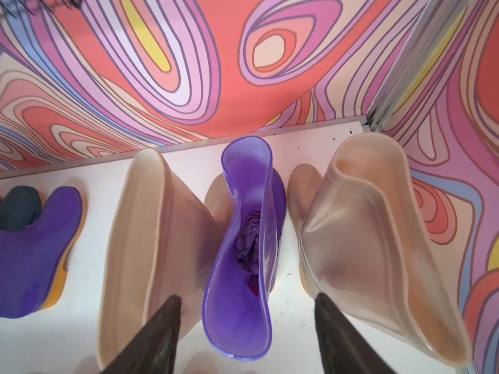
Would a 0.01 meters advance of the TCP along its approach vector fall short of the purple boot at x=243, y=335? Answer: yes
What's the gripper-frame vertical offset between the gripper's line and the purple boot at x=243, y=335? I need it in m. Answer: down 0.072 meters
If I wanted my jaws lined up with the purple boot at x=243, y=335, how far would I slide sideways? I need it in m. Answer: left 0.004 meters
